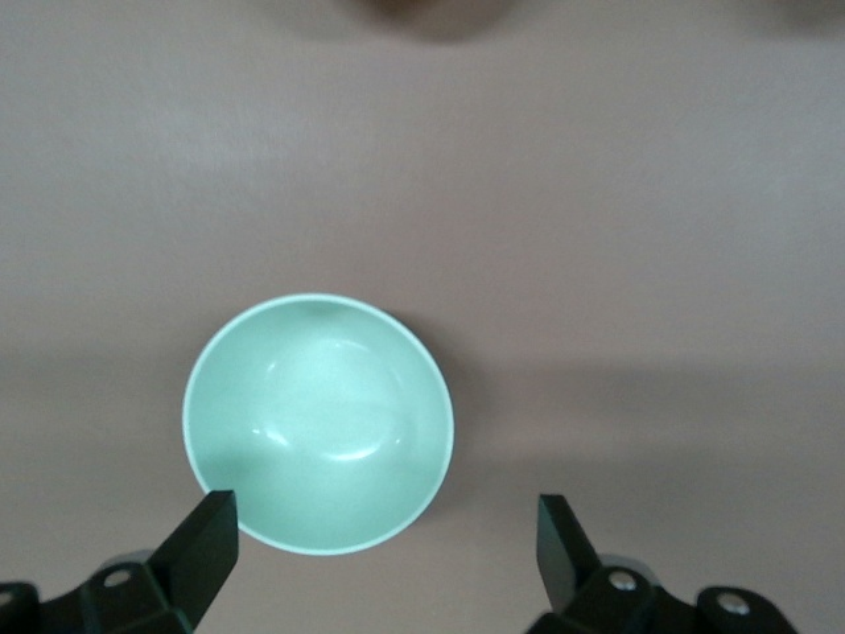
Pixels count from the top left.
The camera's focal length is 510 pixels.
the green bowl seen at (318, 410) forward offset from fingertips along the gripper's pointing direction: 14.1 cm
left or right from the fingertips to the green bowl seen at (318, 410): Left
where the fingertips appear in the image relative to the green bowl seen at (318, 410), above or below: Below
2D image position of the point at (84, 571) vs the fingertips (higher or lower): Lower
